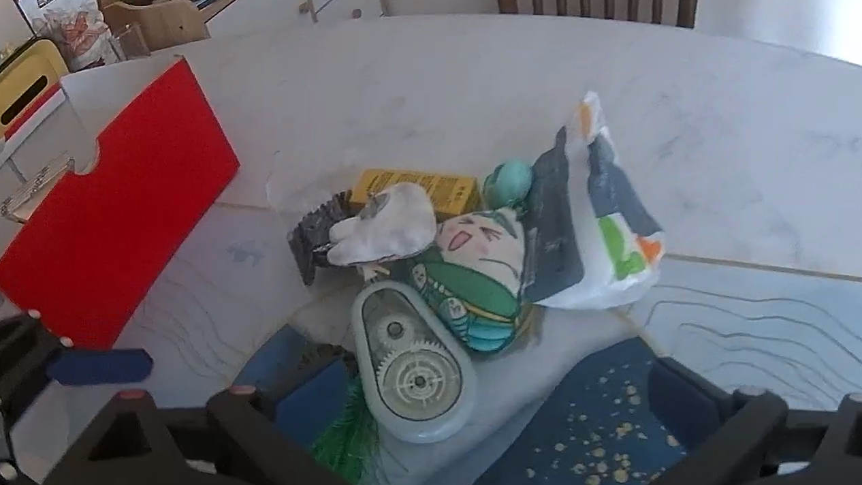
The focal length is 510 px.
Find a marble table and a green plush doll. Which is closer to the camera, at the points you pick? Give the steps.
Marble table: at (784, 162), depth: about 31.4 cm
Green plush doll: at (478, 278), depth: about 22.9 cm
Comparison: 22.9 < 31.4
Answer: green plush doll
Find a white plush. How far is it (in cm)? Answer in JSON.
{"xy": [389, 230], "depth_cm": 23.6}
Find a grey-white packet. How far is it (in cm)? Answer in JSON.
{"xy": [580, 223], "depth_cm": 23.0}
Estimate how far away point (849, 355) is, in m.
0.22
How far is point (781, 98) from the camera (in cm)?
36.3
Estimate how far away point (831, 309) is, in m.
0.23
